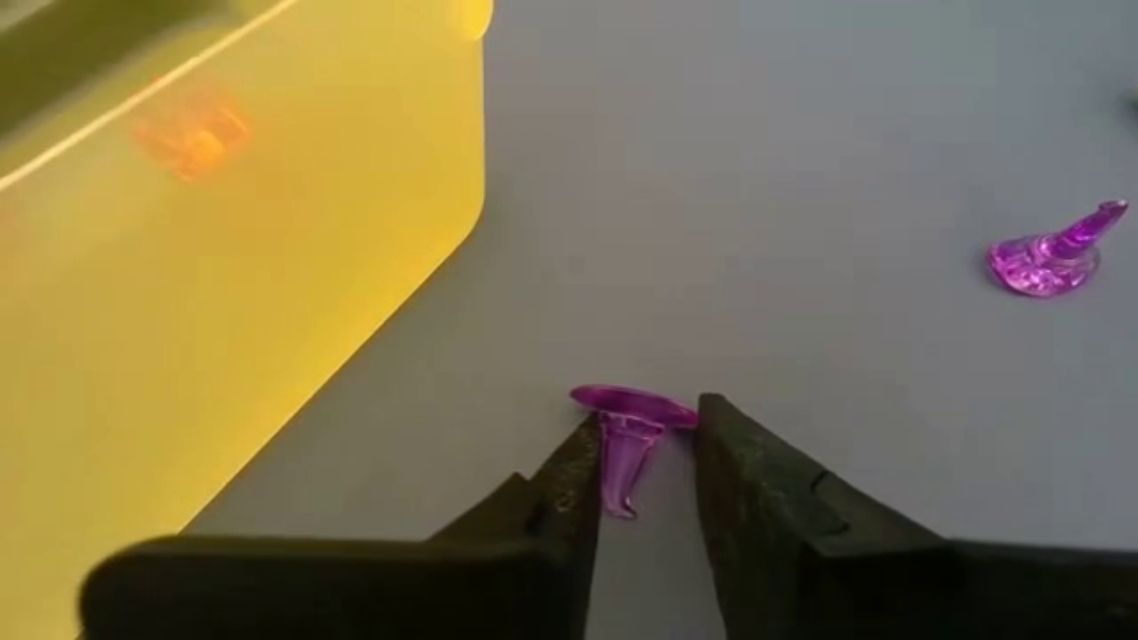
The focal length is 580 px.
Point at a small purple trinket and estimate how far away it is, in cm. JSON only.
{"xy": [1041, 265], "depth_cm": 12.1}
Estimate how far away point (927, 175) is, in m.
0.13
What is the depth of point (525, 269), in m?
0.12
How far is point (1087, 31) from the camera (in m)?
0.15
